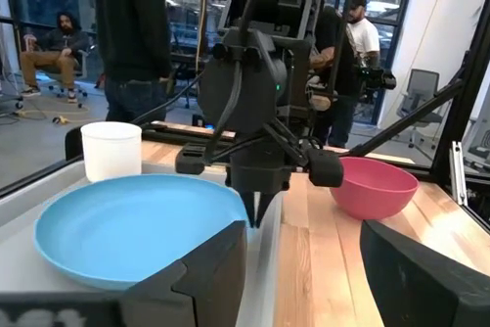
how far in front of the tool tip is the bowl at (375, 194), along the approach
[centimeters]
The bowl at (375, 194): 33.6 cm.
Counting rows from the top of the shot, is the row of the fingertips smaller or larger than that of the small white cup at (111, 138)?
The row number is larger for the fingertips.
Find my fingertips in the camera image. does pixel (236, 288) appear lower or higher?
In the camera image, pixel (236, 288) appears lower than the fingertips.
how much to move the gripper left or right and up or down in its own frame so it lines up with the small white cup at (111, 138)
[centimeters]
The gripper should go 25.8 cm to the left and 4.7 cm down.
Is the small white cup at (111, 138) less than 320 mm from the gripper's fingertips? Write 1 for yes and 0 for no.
0
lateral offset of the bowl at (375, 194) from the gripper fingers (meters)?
That's 0.132 m to the right.
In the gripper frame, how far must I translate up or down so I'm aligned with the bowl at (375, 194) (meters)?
The TCP, moving up or down in gripper coordinates to center on the bowl at (375, 194), needs to go 0.125 m down.
